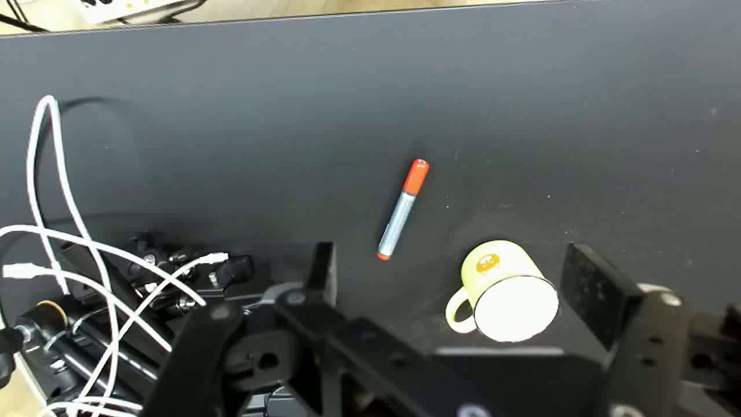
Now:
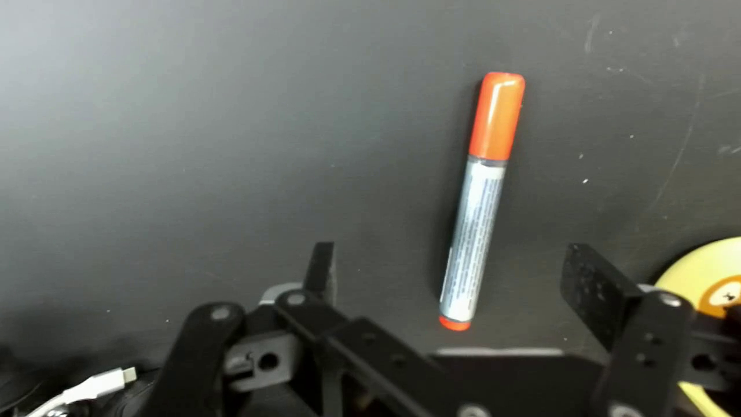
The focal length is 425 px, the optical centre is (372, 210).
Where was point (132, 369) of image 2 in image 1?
[226, 254]
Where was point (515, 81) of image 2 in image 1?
[425, 165]
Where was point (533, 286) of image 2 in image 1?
[419, 247]
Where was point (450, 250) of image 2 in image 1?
[388, 224]
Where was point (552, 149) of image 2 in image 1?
[436, 191]
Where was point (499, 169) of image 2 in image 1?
[413, 197]
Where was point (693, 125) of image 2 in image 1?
[491, 193]
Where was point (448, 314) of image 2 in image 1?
[381, 251]
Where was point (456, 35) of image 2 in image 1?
[407, 141]
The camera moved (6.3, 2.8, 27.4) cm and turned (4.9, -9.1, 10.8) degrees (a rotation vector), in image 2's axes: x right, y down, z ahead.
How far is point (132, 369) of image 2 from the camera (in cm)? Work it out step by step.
In image 1: (226, 254)
Lens distortion: small
Corrected for the turn = (226, 254) rotated by (-4.9, 9.1, -10.8) degrees = (310, 308)
Parallax in x = 310 - 132 = 178 px
Pixels from centre = 310 - 372 = -62 px
Depth = (focal length · move right - pixels from centre · move ahead) / parallax = (425 · 6.3 - (-62) · 27.4) / 178 = (2677.5 - (-1698.8)) / 178 = 4376.3 / 178 = 24.6 cm
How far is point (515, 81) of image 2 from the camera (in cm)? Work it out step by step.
In image 1: (425, 165)
Lens distortion: small
Corrected for the turn = (425, 165) rotated by (-4.9, 9.1, -10.8) degrees = (488, 185)
Parallax in y = 185 - 81 = 104 px
Pixels from centre = 185 - 210 = -25 px
Depth = (focal length · move down - pixels from centre · move ahead) / parallax = (425 · 2.8 - (-25) · 27.4) / 104 = (1190 - (-685)) / 104 = 1875 / 104 = 18.0 cm
